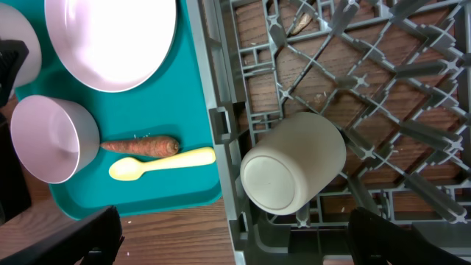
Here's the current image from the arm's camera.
Operator: Determine if the end effector, advanced 100 mm along its pointing direction, would still be short of the white cup at pixel (293, 162).
Robot: nope
Operator: How far must the jaws travel forward to reach the level of the pale yellow spoon?
Robot: about 203 mm
Operator: How far in the gripper's pointing direction does the orange-brown stick lie beyond the fingertips?
Robot: about 187 mm
